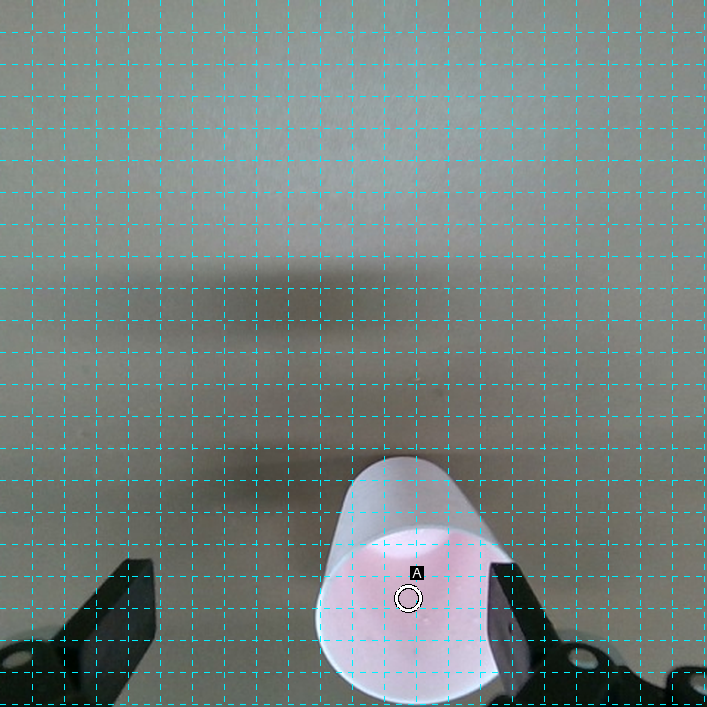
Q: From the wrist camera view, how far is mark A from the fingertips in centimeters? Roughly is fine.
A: 11 centimetres.
